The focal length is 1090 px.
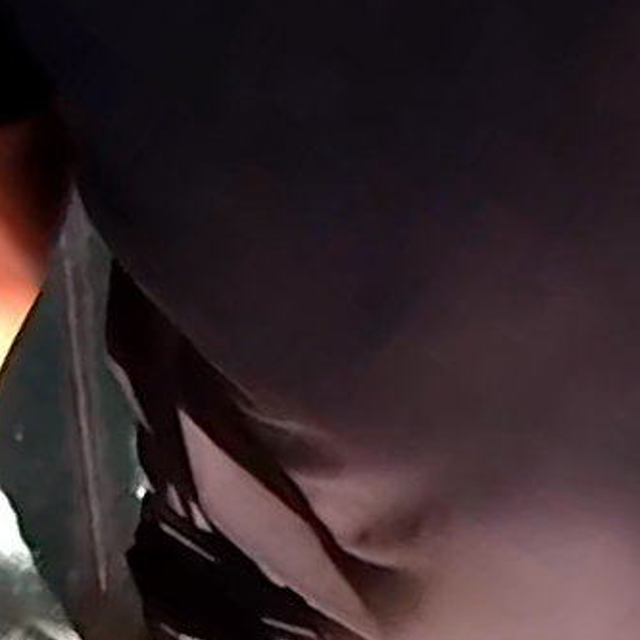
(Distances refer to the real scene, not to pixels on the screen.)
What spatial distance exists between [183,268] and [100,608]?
3.939 ft

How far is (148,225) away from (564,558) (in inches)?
5.78

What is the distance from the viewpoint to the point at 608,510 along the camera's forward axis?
280 millimetres

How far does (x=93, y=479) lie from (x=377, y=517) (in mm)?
1181

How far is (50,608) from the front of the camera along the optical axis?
1383mm

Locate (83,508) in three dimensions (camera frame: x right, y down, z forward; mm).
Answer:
(-313, 250, 1441)

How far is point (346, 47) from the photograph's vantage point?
0.30 meters

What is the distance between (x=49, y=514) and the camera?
141.5 centimetres

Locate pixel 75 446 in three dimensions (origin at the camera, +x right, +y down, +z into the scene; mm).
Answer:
(-322, 169, 1446)

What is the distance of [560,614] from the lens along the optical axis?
0.33m

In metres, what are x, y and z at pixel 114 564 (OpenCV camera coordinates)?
(-0.272, 0.323, 1.428)

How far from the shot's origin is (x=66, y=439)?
1.45m

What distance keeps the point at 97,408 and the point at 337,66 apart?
1.24m

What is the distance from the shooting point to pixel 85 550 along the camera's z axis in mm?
1424

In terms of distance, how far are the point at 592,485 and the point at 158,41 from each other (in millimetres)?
159

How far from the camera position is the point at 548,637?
0.34 meters

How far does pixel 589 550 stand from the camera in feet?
0.97

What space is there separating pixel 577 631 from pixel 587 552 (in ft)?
0.15
